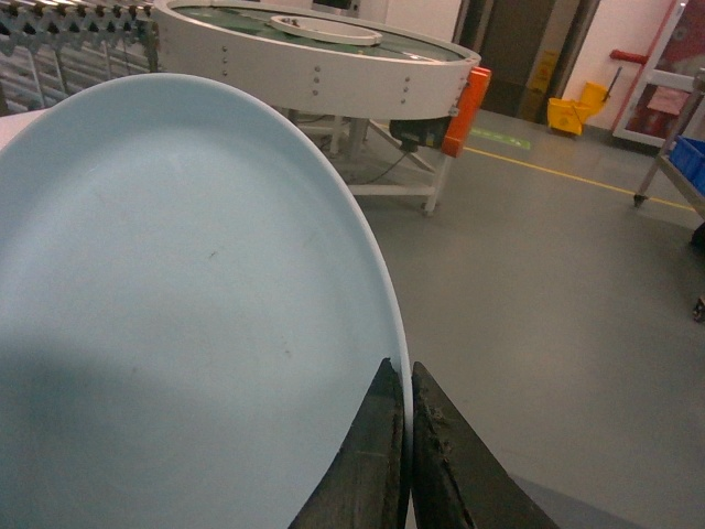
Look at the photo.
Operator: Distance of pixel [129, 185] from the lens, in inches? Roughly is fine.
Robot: I'd estimate 6in.
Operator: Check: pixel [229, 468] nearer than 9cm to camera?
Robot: nope
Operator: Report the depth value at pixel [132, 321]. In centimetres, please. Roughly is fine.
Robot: 14cm.
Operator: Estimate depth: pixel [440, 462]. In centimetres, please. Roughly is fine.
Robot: Pixel [440, 462] sits about 7cm away.
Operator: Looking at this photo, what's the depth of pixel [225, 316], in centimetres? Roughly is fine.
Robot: I'd estimate 13cm.
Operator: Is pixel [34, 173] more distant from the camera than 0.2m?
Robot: nope
